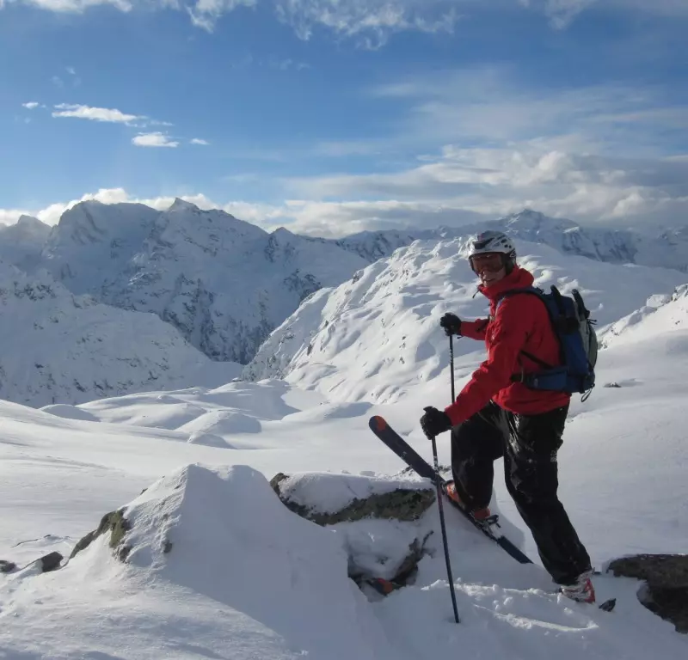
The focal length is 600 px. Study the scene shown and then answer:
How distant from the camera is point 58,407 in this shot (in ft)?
188

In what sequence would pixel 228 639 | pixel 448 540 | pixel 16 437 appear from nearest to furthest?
pixel 228 639
pixel 448 540
pixel 16 437

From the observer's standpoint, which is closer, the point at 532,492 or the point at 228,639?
the point at 228,639

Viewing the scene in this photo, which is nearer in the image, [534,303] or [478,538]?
[534,303]

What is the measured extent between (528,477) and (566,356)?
1.09 meters

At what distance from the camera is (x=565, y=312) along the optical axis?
16.4 feet

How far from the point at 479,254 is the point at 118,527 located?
387 centimetres

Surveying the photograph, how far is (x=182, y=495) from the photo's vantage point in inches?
194

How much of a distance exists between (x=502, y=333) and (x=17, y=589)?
418 centimetres

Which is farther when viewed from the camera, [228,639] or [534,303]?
[534,303]

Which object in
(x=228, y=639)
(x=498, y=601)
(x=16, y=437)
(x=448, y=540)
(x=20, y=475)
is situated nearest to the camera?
(x=228, y=639)

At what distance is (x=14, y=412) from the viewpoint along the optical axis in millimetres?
29984

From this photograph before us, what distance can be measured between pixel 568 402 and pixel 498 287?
1.16 m

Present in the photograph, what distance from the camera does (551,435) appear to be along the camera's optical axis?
16.7ft

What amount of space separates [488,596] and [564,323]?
89.4 inches

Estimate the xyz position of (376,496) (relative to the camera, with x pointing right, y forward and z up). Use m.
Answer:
(0.33, 6.20, -1.71)

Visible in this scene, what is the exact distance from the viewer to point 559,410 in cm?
512

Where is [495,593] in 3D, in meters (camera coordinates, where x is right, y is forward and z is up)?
(1.22, 4.85, -2.12)

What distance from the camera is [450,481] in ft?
21.5

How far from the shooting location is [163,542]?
4.59 metres

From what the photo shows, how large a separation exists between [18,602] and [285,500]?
110 inches

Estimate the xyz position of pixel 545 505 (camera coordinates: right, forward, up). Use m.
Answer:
(1.70, 5.09, -1.48)

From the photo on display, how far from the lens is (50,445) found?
63.6 ft
